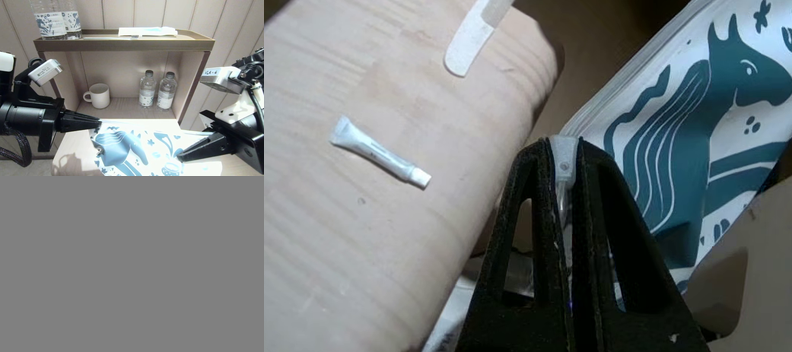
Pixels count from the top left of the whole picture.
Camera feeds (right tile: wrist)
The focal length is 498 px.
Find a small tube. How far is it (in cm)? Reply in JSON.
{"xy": [379, 153], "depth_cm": 32.8}
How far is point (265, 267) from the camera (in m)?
0.28
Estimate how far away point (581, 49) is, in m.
1.57
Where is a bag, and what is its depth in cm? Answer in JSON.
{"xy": [714, 98], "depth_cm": 18.0}
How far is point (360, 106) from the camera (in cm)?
35.0
